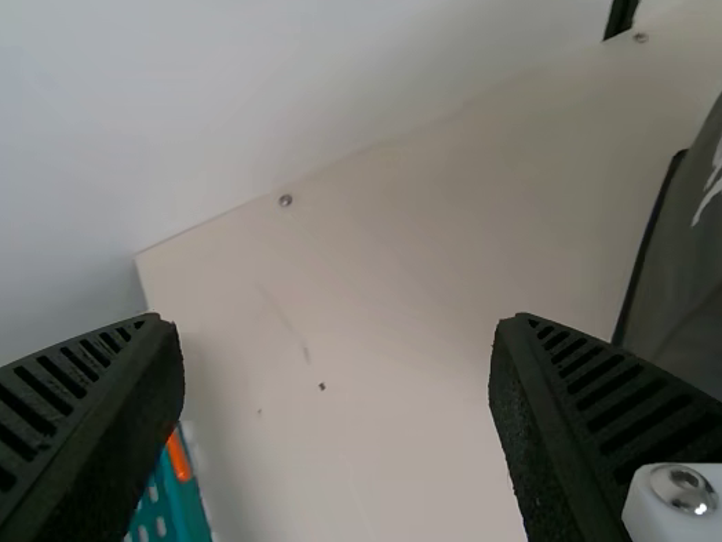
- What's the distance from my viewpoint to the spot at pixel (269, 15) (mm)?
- 431 mm
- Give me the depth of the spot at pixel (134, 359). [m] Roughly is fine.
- 0.10 m
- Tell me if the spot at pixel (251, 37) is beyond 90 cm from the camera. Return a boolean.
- False
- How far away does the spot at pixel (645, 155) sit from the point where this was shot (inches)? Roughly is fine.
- 21 in
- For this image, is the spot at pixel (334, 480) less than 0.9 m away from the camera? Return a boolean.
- True
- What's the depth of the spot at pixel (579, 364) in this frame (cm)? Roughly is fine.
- 10 cm
